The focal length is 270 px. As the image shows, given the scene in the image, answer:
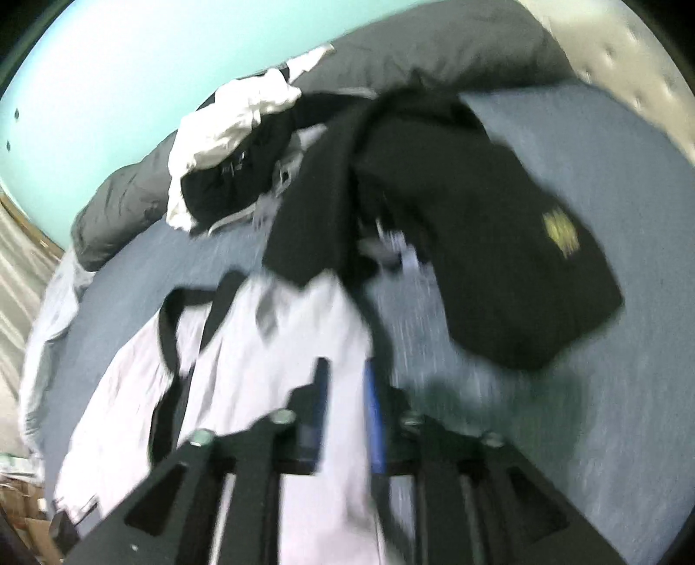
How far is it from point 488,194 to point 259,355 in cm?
20.1

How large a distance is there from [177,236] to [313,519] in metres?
0.616

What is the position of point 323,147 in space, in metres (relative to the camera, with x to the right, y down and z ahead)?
(-0.022, -0.134, 0.210)

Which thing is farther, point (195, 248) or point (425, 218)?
point (195, 248)

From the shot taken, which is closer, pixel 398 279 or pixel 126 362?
pixel 398 279

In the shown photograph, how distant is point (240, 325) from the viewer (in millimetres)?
252

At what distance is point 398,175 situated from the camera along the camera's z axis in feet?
0.518

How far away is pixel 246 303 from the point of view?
0.267 m

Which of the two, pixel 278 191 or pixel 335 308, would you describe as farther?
pixel 278 191

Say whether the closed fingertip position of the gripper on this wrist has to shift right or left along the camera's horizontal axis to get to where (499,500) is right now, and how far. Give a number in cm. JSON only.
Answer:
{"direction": "right", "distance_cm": 3.6}

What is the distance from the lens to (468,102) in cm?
40.1

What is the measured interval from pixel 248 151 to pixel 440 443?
498mm

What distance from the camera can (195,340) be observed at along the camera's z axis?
0.300 meters

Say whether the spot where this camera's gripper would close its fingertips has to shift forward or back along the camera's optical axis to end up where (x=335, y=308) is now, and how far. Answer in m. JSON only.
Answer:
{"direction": "forward", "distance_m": 0.071}

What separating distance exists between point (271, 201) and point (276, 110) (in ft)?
0.787

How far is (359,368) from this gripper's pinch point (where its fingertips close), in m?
0.056

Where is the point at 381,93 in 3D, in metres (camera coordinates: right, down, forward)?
(0.029, -0.173, 0.176)

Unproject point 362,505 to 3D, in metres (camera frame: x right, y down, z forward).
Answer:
(0.009, 0.133, 0.135)

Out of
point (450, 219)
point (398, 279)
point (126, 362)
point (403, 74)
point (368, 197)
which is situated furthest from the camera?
point (403, 74)

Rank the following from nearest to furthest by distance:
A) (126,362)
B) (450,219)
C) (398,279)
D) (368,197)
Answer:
(450,219), (368,197), (398,279), (126,362)

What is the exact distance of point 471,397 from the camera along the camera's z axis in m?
0.174

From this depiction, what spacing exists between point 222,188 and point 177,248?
7.03 inches

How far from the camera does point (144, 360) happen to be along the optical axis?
11.92 inches

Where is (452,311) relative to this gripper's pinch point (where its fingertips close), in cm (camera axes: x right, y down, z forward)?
(6.7, -2.8, 3.6)

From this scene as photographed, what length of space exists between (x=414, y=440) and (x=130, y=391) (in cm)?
40.7

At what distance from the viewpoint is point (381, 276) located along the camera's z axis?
266 millimetres

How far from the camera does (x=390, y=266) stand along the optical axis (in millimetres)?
255
